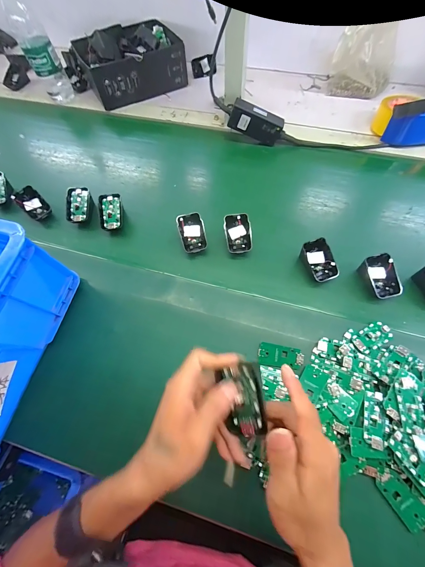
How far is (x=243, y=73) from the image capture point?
518 millimetres

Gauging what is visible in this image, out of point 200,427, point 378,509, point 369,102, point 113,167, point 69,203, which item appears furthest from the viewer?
point 369,102

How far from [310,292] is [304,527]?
303 millimetres

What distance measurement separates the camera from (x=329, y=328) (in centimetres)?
38.6

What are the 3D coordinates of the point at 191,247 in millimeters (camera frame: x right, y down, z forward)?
(-38, -66, 454)

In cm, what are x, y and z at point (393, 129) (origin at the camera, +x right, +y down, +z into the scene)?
(38.9, -33.2, 53.7)

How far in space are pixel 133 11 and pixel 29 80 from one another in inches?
17.81

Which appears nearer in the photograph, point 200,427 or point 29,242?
point 200,427

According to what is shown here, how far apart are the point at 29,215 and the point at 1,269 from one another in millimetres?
290

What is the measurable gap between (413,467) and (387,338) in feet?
0.514

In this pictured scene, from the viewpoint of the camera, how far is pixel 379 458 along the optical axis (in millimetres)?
306

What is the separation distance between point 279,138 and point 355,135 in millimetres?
183

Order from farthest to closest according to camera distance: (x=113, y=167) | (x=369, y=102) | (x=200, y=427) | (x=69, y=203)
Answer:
(x=369, y=102), (x=113, y=167), (x=69, y=203), (x=200, y=427)

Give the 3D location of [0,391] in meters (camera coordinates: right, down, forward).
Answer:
(-0.280, 0.143, 0.331)

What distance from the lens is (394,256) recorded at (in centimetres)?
44.6

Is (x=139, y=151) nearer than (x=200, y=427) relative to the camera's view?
No

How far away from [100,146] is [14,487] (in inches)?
32.53

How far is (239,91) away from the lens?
53.3cm

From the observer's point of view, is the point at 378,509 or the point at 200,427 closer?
the point at 200,427

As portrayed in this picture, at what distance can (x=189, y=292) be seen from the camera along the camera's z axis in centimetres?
41.3

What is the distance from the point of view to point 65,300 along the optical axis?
40.1 centimetres

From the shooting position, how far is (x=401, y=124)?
1.740 ft

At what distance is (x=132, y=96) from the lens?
65.2 cm
